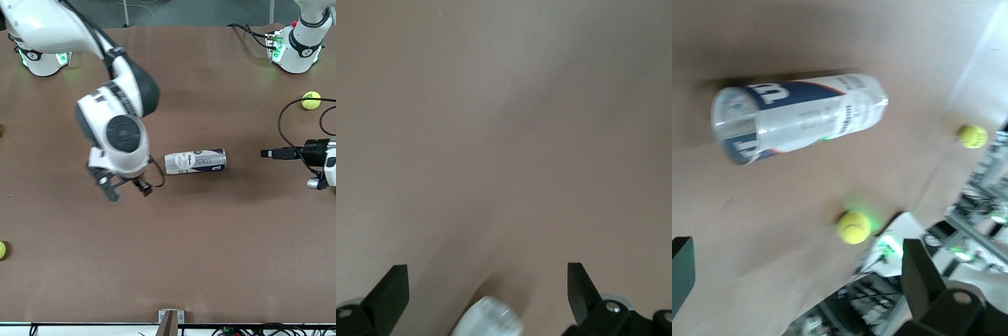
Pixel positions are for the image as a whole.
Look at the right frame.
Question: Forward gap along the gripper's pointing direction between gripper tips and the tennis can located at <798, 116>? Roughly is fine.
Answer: 0.19 m

